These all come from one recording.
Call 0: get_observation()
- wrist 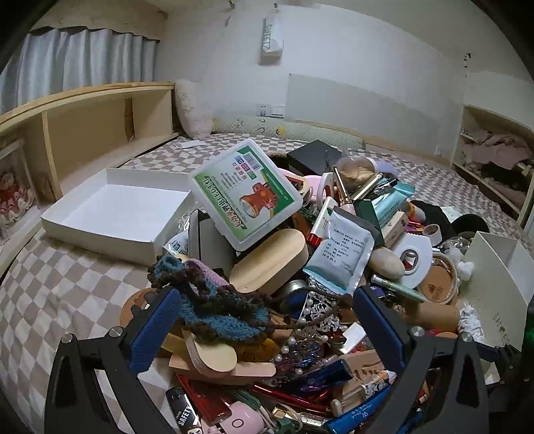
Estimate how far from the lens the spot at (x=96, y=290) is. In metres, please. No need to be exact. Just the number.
0.20

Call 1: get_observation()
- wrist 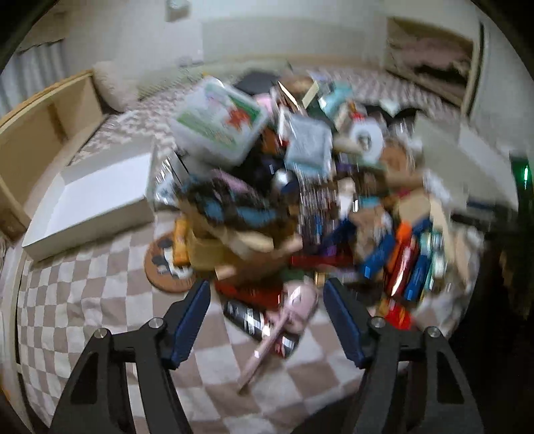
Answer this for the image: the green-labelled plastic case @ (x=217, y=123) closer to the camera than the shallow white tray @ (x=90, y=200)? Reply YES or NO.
YES.

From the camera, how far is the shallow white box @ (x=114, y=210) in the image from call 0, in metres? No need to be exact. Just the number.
0.37

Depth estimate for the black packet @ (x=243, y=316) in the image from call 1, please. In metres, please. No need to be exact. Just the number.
0.19

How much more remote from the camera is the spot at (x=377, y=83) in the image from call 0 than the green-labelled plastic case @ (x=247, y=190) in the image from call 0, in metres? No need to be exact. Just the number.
0.69

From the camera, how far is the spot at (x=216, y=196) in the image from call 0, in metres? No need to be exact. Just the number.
0.20

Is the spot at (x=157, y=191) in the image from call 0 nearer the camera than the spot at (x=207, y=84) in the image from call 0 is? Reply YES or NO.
YES.

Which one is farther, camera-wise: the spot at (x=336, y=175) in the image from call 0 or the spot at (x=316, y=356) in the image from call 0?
spot at (x=336, y=175) in the image from call 0

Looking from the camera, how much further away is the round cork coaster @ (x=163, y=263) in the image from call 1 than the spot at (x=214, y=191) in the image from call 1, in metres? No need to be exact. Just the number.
0.05

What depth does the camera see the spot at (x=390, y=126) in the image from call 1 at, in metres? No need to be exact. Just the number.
0.41

